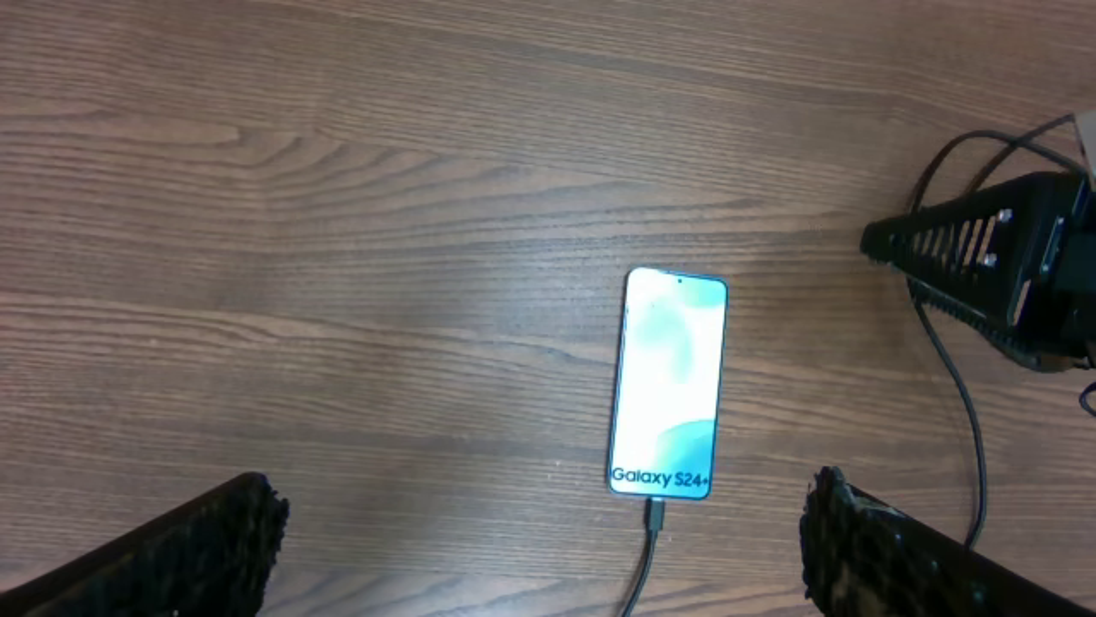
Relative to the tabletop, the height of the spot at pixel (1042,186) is 18.7 cm.
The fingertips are 29.5 cm off the tabletop.
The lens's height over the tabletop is 39.1 cm.
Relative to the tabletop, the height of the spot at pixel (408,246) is 0.0 cm.
